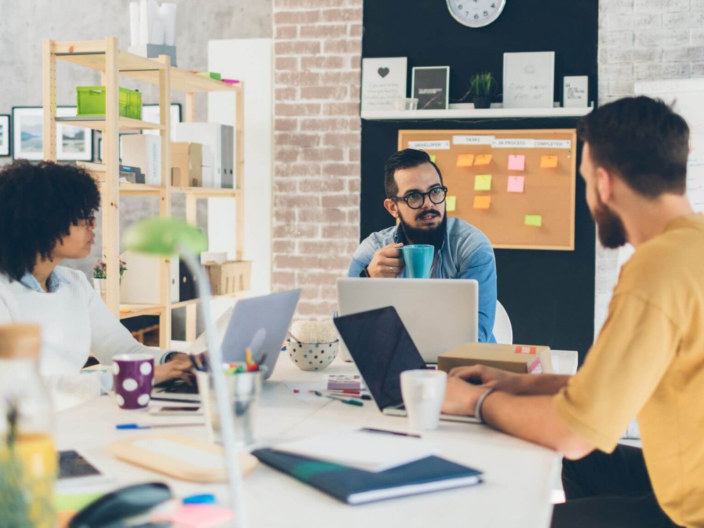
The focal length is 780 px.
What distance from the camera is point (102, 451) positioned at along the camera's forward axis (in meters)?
1.29

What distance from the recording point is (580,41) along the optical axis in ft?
12.9

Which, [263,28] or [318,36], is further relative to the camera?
[263,28]

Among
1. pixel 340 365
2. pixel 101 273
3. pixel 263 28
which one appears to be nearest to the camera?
pixel 340 365

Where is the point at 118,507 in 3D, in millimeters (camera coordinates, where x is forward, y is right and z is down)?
(825, -246, 258)

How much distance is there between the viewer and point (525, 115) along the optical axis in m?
3.93

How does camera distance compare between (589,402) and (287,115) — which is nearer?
(589,402)

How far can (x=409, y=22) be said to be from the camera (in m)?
4.15

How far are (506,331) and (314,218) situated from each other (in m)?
1.85

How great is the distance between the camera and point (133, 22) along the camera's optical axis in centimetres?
425

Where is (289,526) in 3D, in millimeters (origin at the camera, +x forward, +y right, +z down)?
(974, -78, 329)

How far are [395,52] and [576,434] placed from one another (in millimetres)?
3241

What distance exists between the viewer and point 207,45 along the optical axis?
6007 millimetres

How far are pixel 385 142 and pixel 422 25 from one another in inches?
25.5

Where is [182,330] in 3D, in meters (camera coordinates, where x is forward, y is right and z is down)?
(6.14, -1.33, 0.53)

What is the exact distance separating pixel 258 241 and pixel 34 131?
2.74 metres

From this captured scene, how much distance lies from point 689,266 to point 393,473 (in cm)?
61

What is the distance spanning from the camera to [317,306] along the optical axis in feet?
14.4

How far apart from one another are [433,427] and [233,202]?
3976 mm

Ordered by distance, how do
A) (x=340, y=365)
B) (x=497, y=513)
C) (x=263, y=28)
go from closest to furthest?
(x=497, y=513)
(x=340, y=365)
(x=263, y=28)

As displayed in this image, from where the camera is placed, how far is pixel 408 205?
2.83m

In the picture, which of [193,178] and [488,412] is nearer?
[488,412]

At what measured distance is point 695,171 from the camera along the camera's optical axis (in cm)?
378
